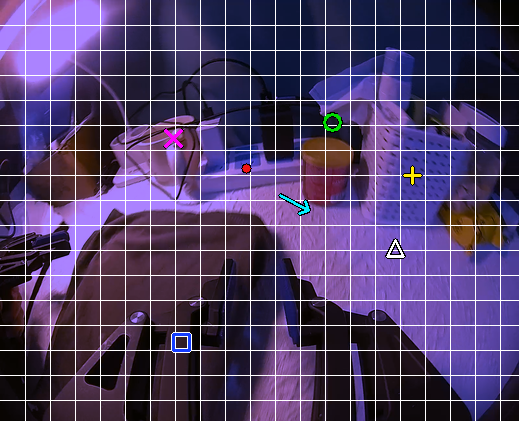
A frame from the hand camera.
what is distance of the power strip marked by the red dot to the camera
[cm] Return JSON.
{"value_cm": 24.9}
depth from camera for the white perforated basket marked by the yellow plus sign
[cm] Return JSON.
{"value_cm": 13.6}
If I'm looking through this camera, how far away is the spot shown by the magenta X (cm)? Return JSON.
{"value_cm": 21.8}
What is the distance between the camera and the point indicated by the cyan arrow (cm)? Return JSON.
{"value_cm": 22.1}
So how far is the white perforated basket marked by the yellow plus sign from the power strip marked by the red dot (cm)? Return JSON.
{"value_cm": 18.9}
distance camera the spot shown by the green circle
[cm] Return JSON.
{"value_cm": 23.1}
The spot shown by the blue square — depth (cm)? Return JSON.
{"value_cm": 5.4}
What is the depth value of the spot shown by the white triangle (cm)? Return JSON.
{"value_cm": 16.7}
